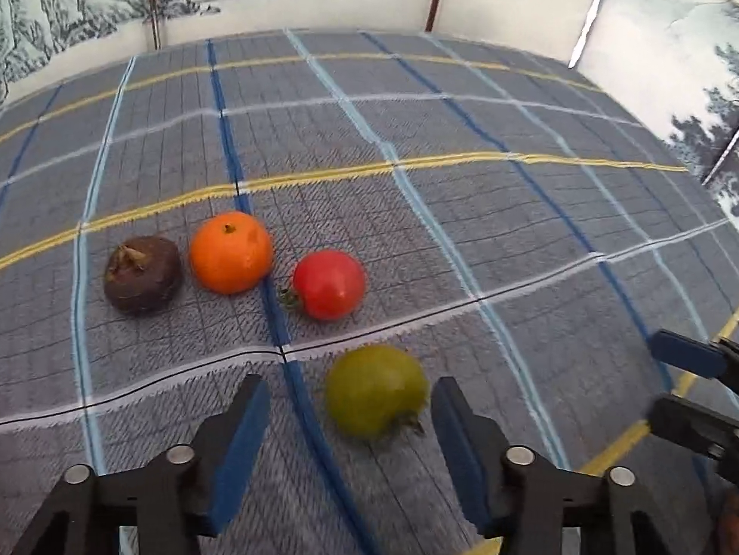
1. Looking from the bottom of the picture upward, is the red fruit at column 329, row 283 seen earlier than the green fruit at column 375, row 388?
no
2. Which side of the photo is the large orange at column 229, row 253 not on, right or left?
right
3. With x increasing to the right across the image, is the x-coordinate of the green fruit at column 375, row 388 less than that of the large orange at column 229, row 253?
no
